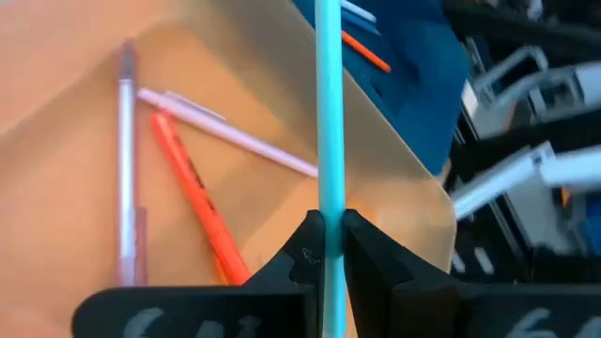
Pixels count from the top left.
How far is the spot at pixel x=116, y=17 from where the picture was taken? Round it.
Answer: 17 cm.
how far away is the spot at pixel x=393, y=181 from the light blue pen at x=328, y=112
Round it.
Answer: 16 cm.
Is the distance from the camera to the light blue pen at x=328, y=112 greater than the distance to the spot at pixel x=514, y=19?
Answer: No.
Could you work out the distance between the spot at pixel x=86, y=290 and the spot at pixel x=116, y=17? Round it.
Answer: 15 cm.
What distance is the spot at pixel x=265, y=230 from the camera at? Round it.
Answer: 20 cm.
dist the spot at pixel x=323, y=131 to the spot at pixel x=265, y=230? Round it.
Answer: 12 cm.
